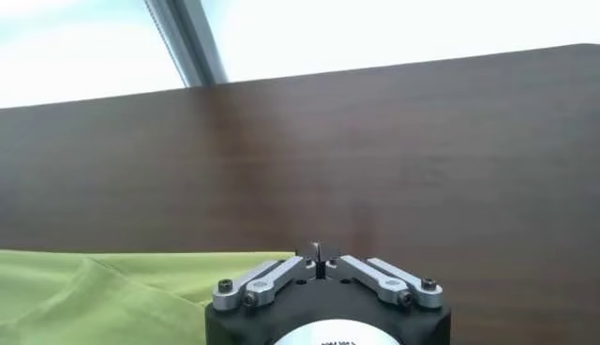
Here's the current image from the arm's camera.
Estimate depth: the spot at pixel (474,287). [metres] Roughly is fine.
0.21
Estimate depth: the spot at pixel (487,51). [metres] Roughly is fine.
0.57
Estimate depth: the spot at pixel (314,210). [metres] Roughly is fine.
0.29
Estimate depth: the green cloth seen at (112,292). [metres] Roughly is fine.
0.26
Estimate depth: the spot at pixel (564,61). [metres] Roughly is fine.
0.39
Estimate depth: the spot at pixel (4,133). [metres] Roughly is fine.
0.55
